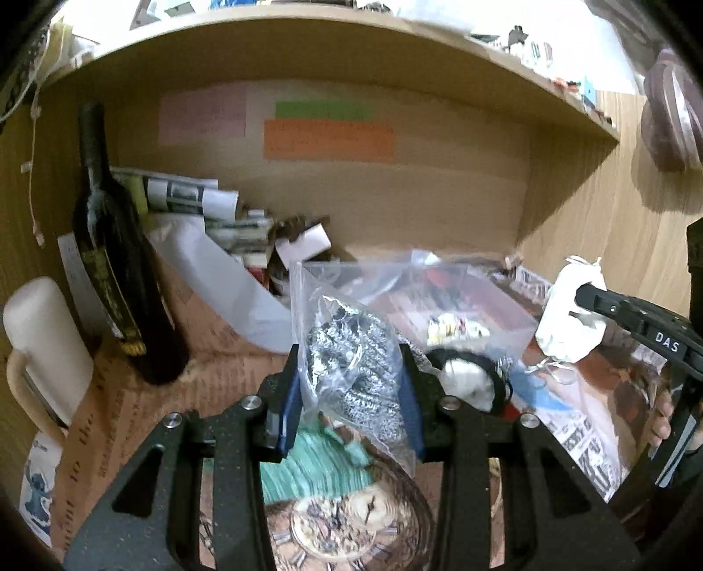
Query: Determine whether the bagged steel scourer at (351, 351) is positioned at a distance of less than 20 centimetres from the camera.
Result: yes
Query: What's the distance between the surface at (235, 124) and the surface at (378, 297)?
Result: Best guess: 34.5 centimetres.
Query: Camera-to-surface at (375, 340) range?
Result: That's 12.2 centimetres.
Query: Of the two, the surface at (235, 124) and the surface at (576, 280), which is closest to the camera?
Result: The surface at (576, 280) sits closer.
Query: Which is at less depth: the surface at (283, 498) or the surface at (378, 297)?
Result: The surface at (283, 498), by the look of it.
